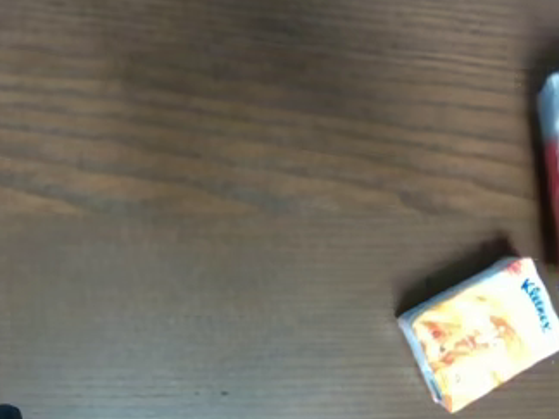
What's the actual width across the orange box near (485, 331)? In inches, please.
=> 3.0
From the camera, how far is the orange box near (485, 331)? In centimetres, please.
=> 28.4
